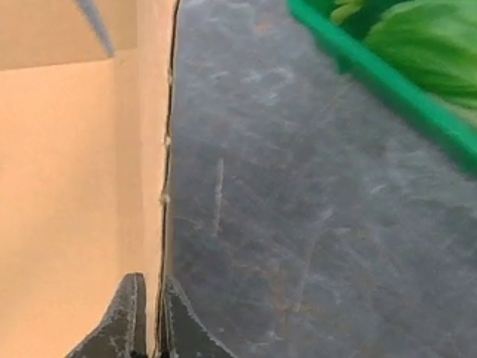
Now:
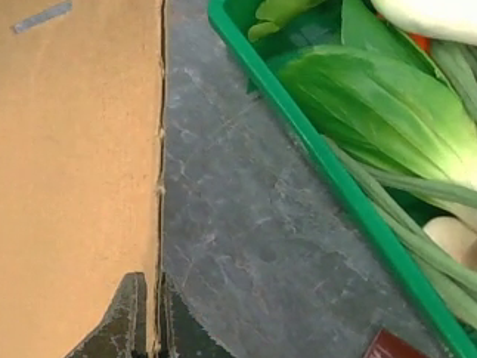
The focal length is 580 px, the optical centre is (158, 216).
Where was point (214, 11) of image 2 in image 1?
[294, 4]
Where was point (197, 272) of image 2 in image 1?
[319, 249]
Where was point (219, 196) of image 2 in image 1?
[329, 174]
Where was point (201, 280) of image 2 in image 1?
[325, 255]
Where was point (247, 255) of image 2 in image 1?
[367, 224]
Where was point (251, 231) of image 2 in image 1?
[368, 201]
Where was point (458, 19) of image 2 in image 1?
out of view
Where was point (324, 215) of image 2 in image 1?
[441, 172]
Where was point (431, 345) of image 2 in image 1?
out of view
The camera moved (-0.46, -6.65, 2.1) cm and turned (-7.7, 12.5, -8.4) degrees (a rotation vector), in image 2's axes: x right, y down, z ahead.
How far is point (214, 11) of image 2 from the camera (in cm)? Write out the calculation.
Same point in image 1: (294, 4)
Lens distortion: small
Corrected for the turn = (294, 4) rotated by (7.7, -12.5, 8.4) degrees = (205, -67)
Shift in y = -67 - 11 = -78 px
Pixels from centre = -67 - 216 = -283 px
Depth = (focal length · move down - pixels from centre · move ahead) / shift = (580 · (-6.65) - (-283) · 2.1) / (-78) = (-3857 - (-594.3)) / (-78) = -3262.7 / (-78) = 41.8 cm
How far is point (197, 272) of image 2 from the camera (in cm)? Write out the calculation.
Same point in image 1: (319, 249)
Lens distortion: small
Corrected for the turn = (319, 249) rotated by (7.7, -12.5, 8.4) degrees = (188, 184)
Shift in y = 184 - 272 = -88 px
Pixels from centre = 184 - 216 = -32 px
Depth = (focal length · move down - pixels from centre · move ahead) / shift = (580 · (-6.65) - (-32) · 2.1) / (-88) = (-3857 - (-67.2)) / (-88) = -3789.8 / (-88) = 43.1 cm
